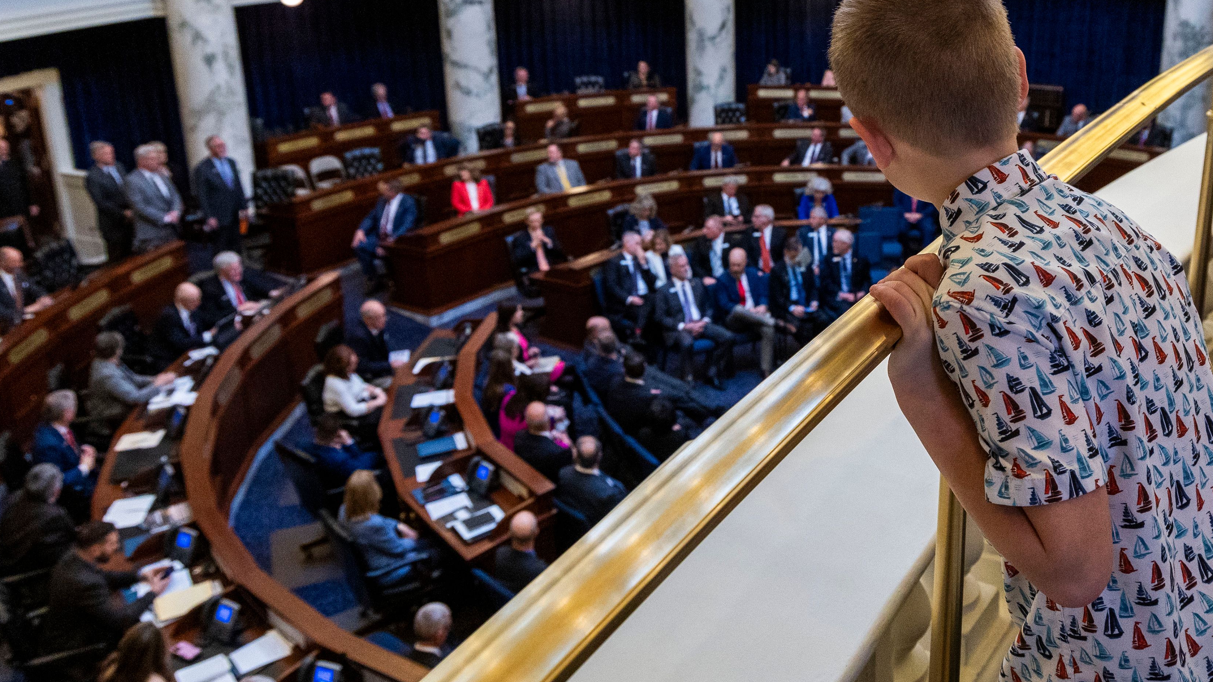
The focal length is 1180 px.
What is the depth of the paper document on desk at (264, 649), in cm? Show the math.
Edges: (236, 671), (292, 644)
Physical size: about 26.7 cm
Size in pixels = sqrt((292 - 236)^2 + (671 - 644)^2) = 62 px
Distance = focal length * physical size / size in pixels = 1180 * 26.7 / 62 = 508.2 cm
